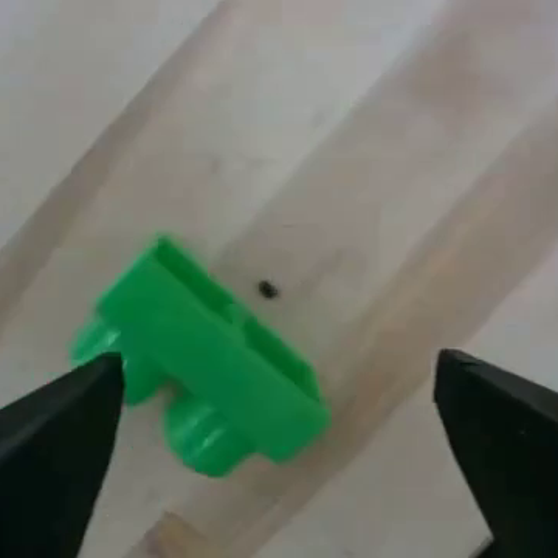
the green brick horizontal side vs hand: Left
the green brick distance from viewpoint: 11.4 cm
